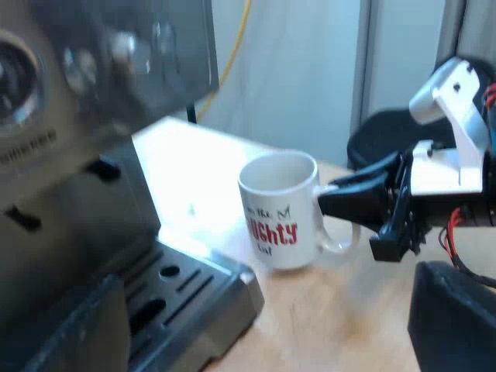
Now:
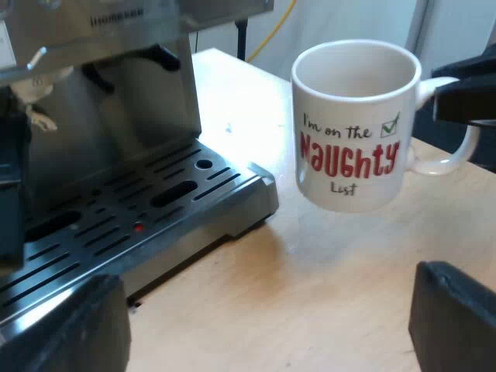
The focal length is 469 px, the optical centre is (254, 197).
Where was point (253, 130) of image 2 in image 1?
[219, 208]
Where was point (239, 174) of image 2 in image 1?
[212, 277]
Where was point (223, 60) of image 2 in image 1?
[173, 132]
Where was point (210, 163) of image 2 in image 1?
[176, 269]
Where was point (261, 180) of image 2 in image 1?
[239, 279]
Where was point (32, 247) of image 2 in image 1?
out of view
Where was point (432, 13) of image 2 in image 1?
[375, 47]
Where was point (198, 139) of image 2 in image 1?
[157, 239]
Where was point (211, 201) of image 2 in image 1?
[184, 323]
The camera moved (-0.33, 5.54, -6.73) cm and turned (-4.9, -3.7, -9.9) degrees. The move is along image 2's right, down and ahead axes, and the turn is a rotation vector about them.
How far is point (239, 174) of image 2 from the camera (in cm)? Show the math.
Same point in image 1: (212, 277)
Lens distortion: small
Without the rotation = (212, 277) rotated by (4.9, 3.7, 9.9) degrees = (233, 230)
Parallax in y = 230 - 174 = 56 px
Pixels from centre = 230 - 197 = 33 px
Depth = (focal length * move down - pixels from centre * move ahead) / parallax = (469 * 5.54 - 33 * (-6.73)) / 56 = (2598.26 - (-222.09)) / 56 = 2820.35 / 56 = 50.4 cm
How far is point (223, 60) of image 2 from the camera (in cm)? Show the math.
Same point in image 1: (173, 132)
Lens distortion: small
Without the rotation = (173, 132) rotated by (4.9, 3.7, 9.9) degrees = (219, 81)
Parallax in y = 81 - 60 = 21 px
Pixels from centre = 81 - 197 = -116 px
Depth = (focal length * move down - pixels from centre * move ahead) / parallax = (469 * 5.54 - (-116) * (-6.73)) / 21 = (2598.26 - 780.68) / 21 = 1817.58 / 21 = 86.6 cm
